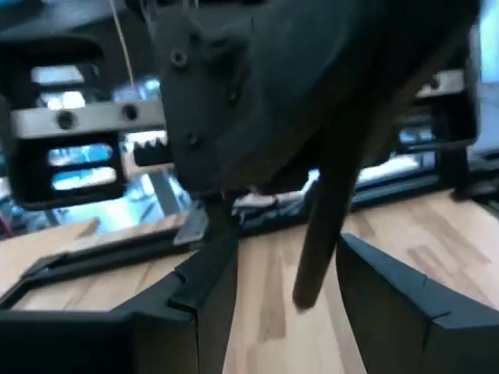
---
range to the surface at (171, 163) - 0.13 metres
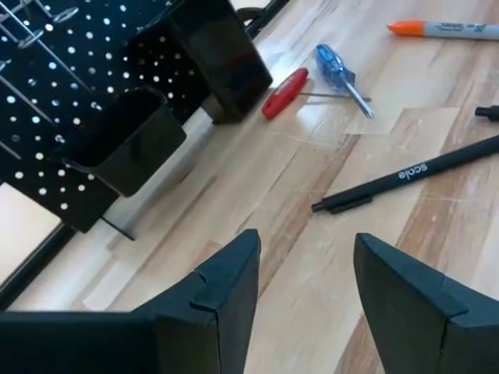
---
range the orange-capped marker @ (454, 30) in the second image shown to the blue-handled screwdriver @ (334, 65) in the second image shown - 0.11 metres
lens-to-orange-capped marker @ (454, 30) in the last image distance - 0.29 metres
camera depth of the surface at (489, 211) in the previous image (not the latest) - 0.43 metres
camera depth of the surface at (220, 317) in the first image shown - 0.08 metres
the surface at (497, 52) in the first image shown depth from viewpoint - 3.08 metres
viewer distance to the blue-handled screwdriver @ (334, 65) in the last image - 0.34 metres
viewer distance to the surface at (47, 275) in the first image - 0.59 metres
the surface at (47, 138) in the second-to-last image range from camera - 0.11 metres
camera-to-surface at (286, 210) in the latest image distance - 0.27 metres
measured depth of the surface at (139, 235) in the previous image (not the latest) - 0.64 metres
